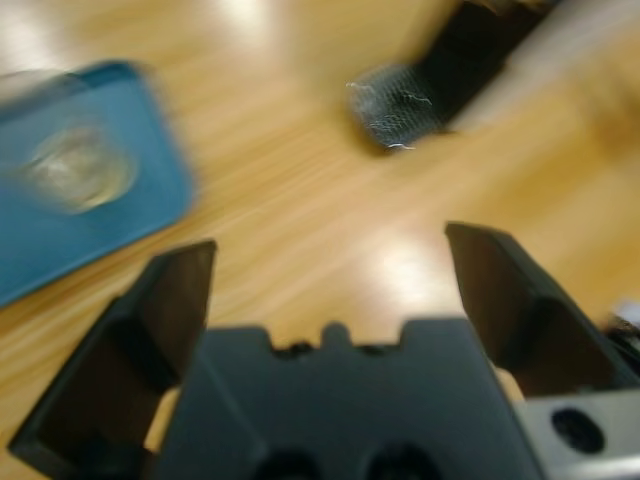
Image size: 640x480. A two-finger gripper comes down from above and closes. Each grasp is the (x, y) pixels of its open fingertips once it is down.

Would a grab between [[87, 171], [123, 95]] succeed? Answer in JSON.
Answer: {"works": false, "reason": "finger_hits_object"}

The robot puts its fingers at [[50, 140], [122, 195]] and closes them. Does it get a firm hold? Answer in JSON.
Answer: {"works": true}

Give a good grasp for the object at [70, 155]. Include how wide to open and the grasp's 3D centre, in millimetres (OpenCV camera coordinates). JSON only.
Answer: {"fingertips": [[60, 211], [104, 132]], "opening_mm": 72, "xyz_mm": [-196, -71, 235]}

